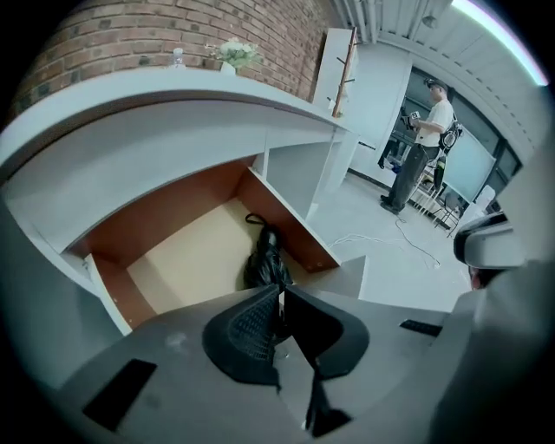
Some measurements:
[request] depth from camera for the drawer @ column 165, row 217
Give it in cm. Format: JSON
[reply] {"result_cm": 16.3}
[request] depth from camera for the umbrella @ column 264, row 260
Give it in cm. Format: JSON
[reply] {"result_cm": 21.6}
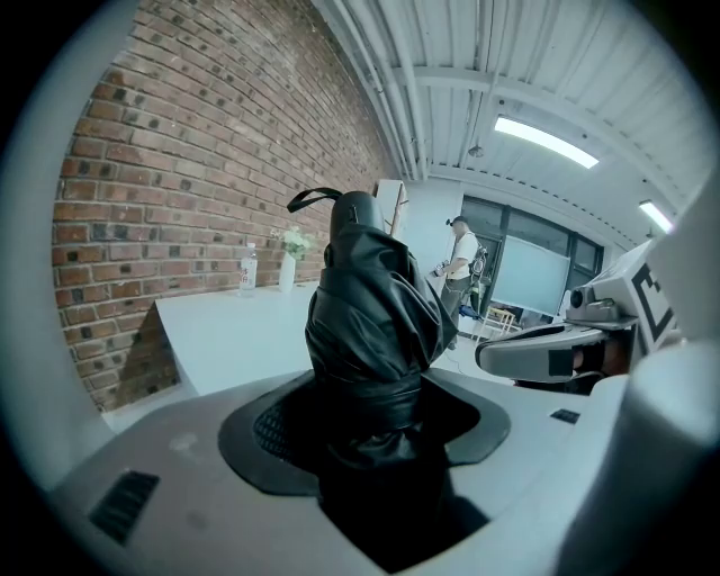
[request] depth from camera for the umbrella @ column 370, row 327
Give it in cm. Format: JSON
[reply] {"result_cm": 8.7}
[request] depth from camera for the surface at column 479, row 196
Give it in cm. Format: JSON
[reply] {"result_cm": 258.4}
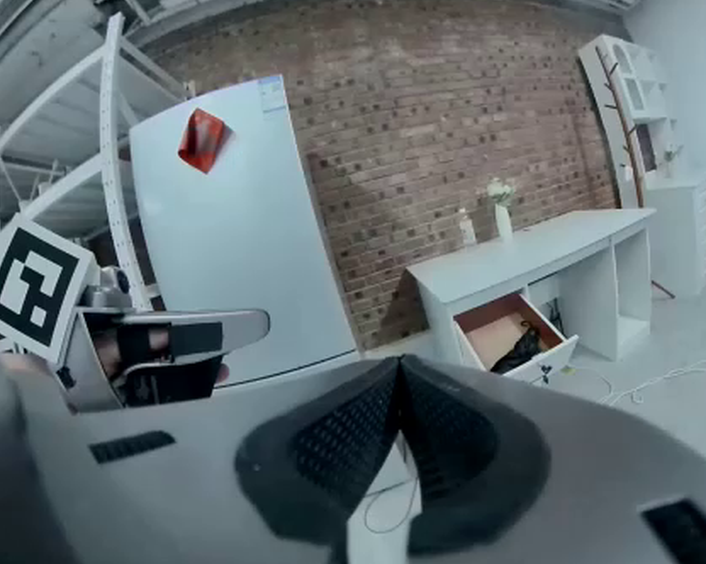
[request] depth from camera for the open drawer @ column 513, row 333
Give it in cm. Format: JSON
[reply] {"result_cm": 83.0}
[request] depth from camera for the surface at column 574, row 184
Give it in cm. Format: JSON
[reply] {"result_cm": 122.0}
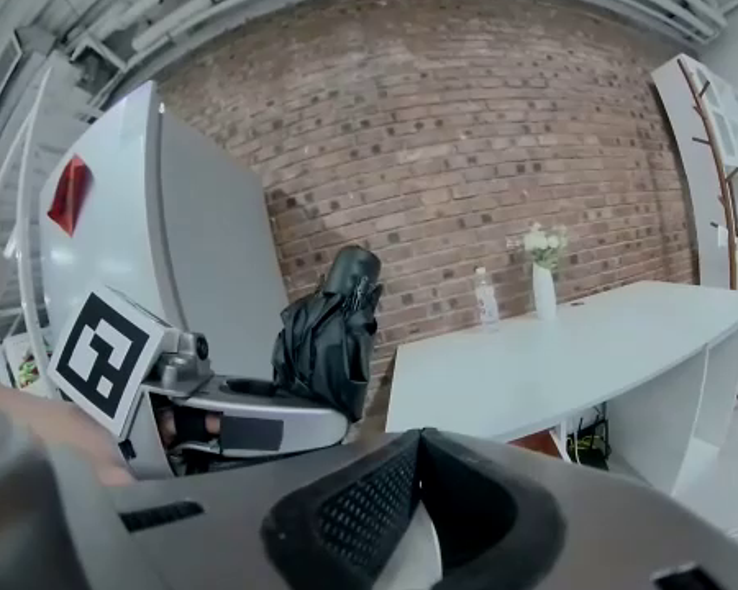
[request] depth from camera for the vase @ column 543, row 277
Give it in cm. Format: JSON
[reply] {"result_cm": 68.5}
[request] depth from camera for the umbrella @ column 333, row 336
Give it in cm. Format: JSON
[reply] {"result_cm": 16.0}
